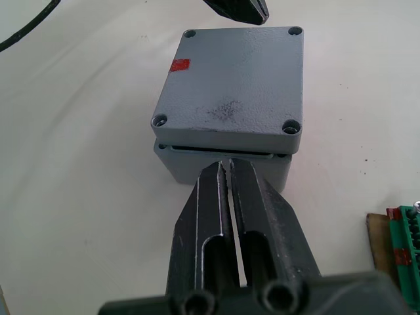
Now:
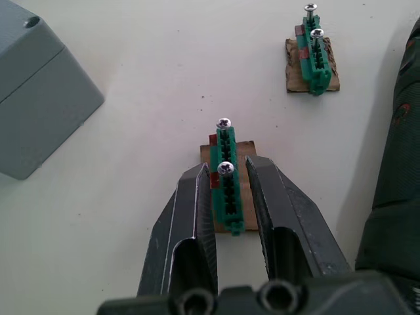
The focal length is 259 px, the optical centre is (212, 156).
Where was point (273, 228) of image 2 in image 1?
on the gripper
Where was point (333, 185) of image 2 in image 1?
out of view
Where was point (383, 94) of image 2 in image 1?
out of view
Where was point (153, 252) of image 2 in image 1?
on the gripper
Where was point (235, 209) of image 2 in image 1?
moved
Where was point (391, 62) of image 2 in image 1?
out of view
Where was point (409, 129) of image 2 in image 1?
out of view
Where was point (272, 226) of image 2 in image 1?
on the gripper
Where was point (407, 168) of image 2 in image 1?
out of view
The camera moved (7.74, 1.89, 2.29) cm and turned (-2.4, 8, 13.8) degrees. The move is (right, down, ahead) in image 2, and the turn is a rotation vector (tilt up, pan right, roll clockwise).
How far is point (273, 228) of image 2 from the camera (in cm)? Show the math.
Match in image 1: it moves with the camera, so can't triangulate
Depth ≈ 6.2 cm
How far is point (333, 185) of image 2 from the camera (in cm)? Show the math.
Match in image 1: out of view, so can't triangulate
Depth ≈ 11.7 cm
